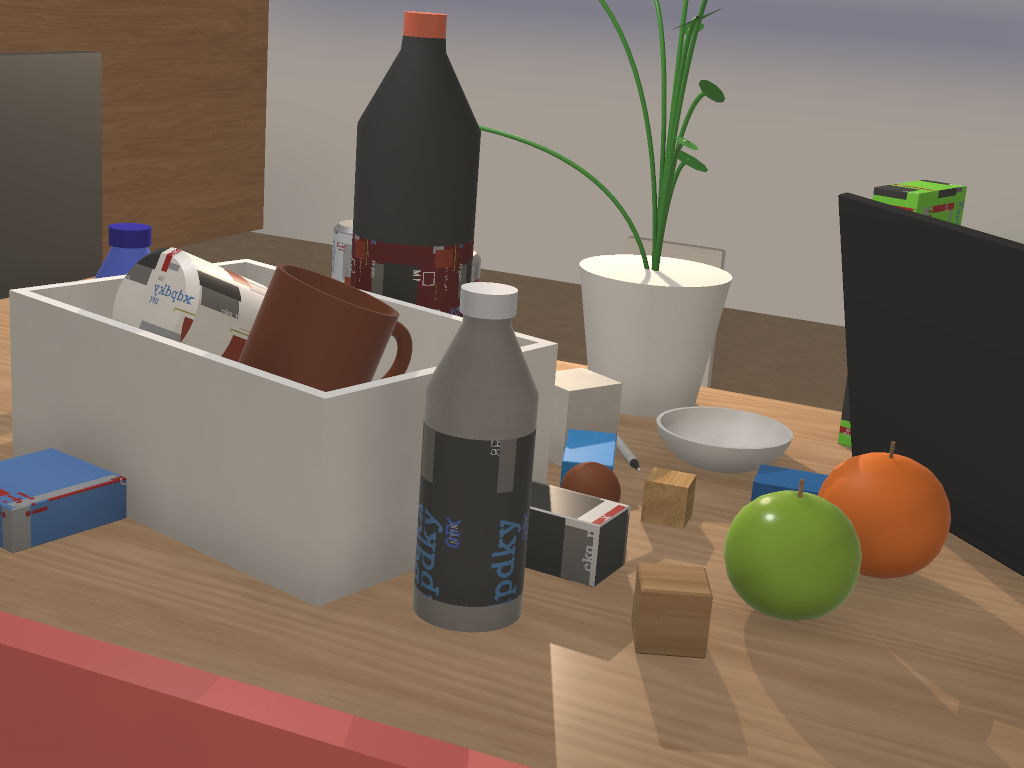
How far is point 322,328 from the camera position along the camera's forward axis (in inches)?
32.86

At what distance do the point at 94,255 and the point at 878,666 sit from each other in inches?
40.36

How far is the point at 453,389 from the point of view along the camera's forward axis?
745mm

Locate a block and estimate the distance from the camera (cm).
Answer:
(668, 498), 94.2 cm

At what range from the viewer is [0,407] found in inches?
42.65

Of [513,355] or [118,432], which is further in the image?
[118,432]

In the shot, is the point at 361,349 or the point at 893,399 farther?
the point at 893,399

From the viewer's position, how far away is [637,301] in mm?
1141

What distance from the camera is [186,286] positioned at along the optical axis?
91.2cm

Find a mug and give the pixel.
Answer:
(323, 332)

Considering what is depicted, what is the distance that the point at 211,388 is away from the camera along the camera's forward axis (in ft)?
2.686

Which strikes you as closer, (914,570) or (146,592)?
(146,592)

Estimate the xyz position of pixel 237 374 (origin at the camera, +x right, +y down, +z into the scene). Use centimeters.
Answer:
(-15.3, -0.5, 80.1)

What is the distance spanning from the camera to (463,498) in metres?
0.754

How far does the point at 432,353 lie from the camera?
3.177ft

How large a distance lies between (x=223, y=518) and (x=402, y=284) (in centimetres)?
24.7

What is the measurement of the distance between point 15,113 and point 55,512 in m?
0.659

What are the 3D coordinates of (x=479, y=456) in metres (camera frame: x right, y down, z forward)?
(-0.017, 0.038, 0.747)

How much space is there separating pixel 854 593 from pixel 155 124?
5.261 m
